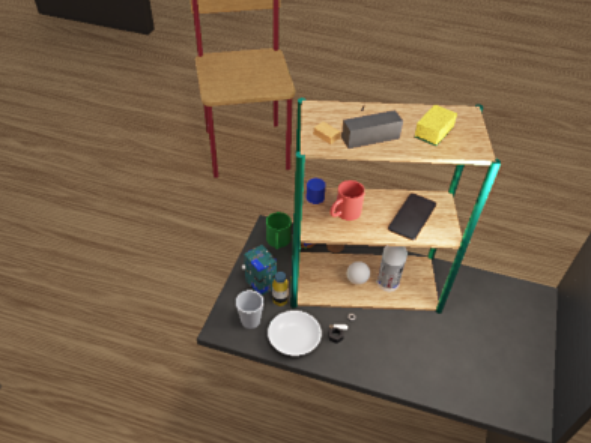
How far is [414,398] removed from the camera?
4.662ft

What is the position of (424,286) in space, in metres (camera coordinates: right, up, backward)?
(0.381, -0.193, -1.671)

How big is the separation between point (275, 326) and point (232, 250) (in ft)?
3.753

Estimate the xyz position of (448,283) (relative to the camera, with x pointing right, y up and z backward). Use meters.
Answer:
(0.409, -0.167, -1.515)

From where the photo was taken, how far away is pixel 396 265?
1566 mm

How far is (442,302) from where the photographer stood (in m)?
1.574

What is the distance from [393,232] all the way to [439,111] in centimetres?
31.6

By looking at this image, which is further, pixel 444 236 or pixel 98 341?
pixel 98 341

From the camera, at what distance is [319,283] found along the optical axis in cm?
166.8

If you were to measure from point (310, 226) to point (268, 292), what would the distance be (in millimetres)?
295

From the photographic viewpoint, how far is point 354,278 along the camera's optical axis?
1628 mm

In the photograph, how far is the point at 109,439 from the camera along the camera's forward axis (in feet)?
6.537

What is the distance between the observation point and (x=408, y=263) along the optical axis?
173.1 centimetres

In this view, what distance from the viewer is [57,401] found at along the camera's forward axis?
2.091 metres

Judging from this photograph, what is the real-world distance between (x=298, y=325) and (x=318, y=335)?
2.78 inches
